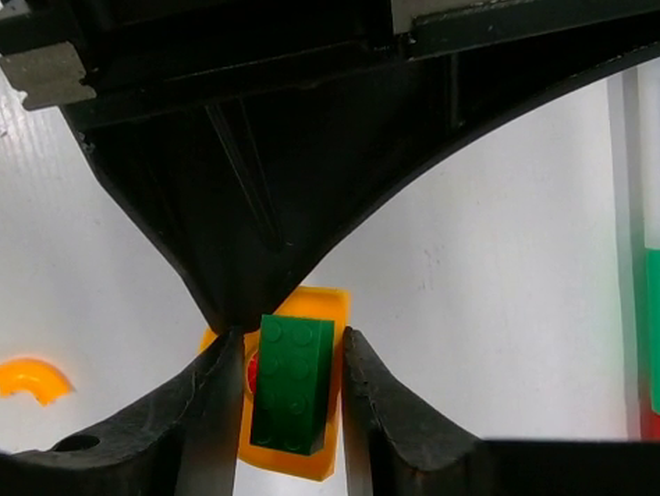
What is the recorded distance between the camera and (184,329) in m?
0.320

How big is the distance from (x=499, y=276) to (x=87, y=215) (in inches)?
10.15

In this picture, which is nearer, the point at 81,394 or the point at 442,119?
the point at 442,119

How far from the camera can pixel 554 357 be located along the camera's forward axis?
1.273ft

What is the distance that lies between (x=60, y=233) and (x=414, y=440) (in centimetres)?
27.4

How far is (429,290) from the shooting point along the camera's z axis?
13.98 inches

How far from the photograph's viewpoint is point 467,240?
0.356 m

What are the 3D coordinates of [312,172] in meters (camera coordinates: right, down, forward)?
(-0.004, -0.015, 0.110)

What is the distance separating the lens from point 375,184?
0.365 feet

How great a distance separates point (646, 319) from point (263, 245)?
35.5 centimetres

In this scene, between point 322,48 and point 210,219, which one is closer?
point 322,48

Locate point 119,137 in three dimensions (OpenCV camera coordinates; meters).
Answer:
(-0.036, -0.019, 0.093)

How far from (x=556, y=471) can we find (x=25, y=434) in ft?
1.139

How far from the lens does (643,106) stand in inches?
13.38

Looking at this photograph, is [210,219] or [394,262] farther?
[394,262]

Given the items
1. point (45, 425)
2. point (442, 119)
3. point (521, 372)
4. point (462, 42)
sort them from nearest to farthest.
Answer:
point (462, 42) < point (442, 119) < point (45, 425) < point (521, 372)

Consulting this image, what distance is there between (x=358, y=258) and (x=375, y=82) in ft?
0.804

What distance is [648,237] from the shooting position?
0.357 m

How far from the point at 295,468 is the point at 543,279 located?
0.288m

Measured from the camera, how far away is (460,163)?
34.6 centimetres

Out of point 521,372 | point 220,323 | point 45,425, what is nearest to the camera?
point 220,323

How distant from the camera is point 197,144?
0.102m

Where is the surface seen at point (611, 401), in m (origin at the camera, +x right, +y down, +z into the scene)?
(0.210, 0.115, 0.408)
